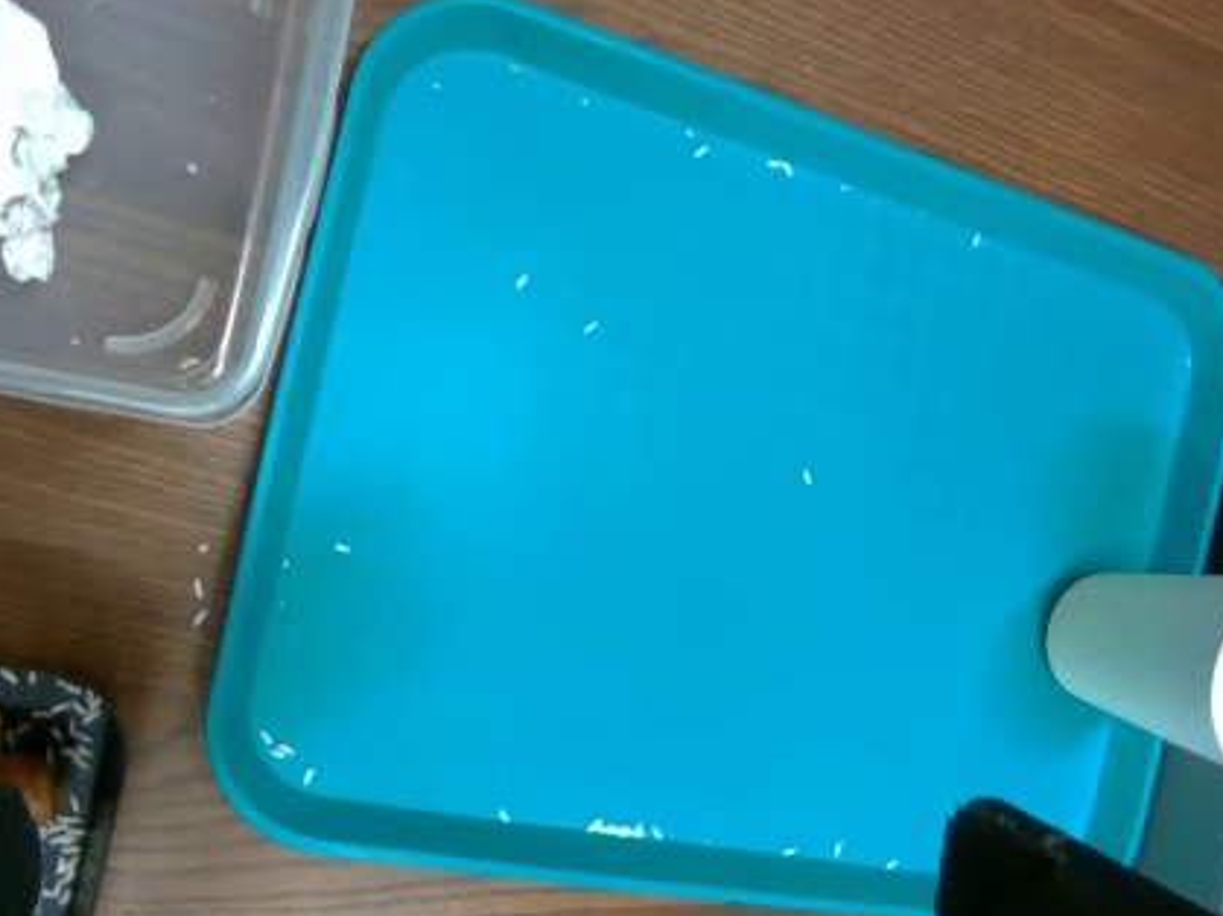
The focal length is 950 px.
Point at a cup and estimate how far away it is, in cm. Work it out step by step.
Position in the image: (1221, 657)
Edges: (1201, 754), (1208, 579)
Size in pixels = sqrt((1208 - 1201)^2 + (754 - 579)^2) = 175 px
Physical size: about 6.6 cm
Depth = focal length * physical size / size in pixels = 950 * 6.6 / 175 = 35.8 cm
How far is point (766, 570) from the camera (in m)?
0.378
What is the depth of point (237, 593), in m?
0.314
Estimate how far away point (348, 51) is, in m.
0.324
